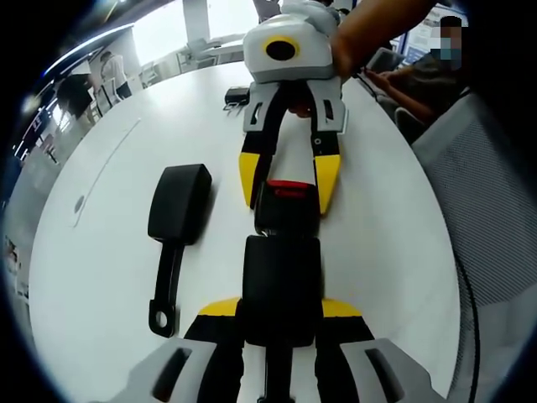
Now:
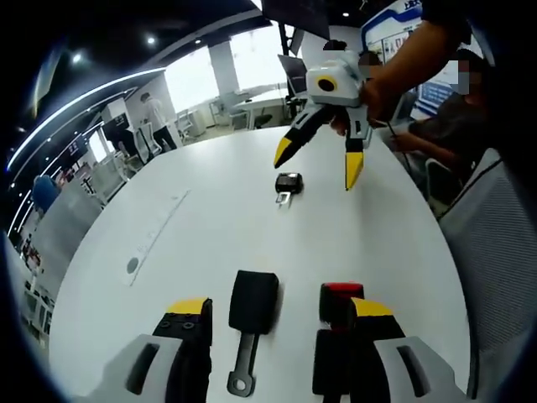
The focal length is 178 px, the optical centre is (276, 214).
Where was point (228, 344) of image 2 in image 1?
[151, 264]
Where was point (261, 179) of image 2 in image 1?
[212, 97]
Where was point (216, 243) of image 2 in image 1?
[155, 155]
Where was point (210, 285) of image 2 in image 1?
[141, 198]
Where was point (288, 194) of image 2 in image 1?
[237, 104]
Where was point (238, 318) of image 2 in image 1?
[157, 222]
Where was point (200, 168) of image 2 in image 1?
[155, 100]
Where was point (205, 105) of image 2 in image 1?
[172, 55]
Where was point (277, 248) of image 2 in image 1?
[216, 149]
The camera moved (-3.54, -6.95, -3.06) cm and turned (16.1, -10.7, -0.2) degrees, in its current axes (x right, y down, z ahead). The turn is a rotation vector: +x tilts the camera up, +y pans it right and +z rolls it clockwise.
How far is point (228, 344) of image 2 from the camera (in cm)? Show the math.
Same point in image 1: (151, 264)
Lens distortion: too large to triangulate
Depth by eye ~ 16.3 cm
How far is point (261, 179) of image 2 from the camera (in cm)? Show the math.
Same point in image 1: (212, 97)
Lens distortion: too large to triangulate
Depth by eye ~ 39.9 cm
